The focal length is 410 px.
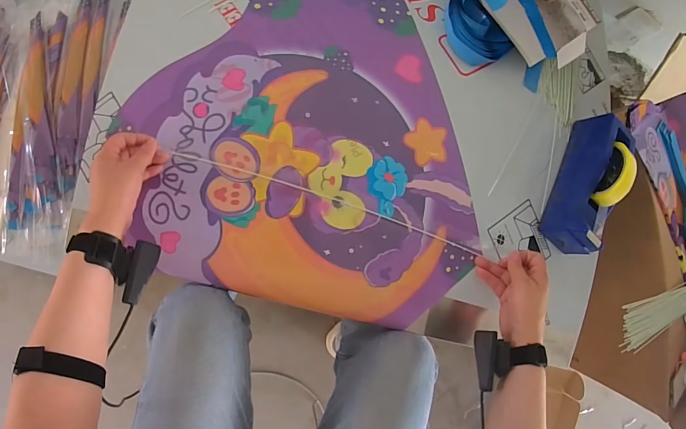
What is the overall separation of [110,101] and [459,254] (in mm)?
504

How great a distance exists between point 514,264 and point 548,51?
1.089ft

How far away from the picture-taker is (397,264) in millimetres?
512

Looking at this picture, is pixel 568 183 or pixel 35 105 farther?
pixel 35 105

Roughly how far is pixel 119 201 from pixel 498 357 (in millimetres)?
452

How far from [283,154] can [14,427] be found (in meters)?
0.42

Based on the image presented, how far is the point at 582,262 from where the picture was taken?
1.844ft

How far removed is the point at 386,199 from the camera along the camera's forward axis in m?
0.51

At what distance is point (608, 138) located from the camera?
0.47 metres

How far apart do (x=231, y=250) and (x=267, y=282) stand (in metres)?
0.06

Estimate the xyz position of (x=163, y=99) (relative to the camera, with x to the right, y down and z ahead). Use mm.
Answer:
(-220, -156, 471)

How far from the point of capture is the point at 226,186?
0.48 metres

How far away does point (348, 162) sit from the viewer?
508mm

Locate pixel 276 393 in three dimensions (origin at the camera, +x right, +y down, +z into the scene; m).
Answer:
(-0.153, 0.437, 0.917)

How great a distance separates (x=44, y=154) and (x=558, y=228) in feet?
3.20

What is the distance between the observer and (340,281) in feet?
1.63

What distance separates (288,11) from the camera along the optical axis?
504 mm

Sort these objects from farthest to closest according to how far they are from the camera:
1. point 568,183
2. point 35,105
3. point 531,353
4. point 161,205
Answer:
1. point 35,105
2. point 568,183
3. point 161,205
4. point 531,353

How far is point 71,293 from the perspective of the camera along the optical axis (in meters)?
0.31

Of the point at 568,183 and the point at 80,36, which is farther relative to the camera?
the point at 80,36

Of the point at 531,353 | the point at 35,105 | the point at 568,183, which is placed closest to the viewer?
the point at 531,353

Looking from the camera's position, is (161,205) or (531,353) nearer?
(531,353)

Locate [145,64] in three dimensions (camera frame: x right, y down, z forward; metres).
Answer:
(-0.247, -0.211, 0.468)
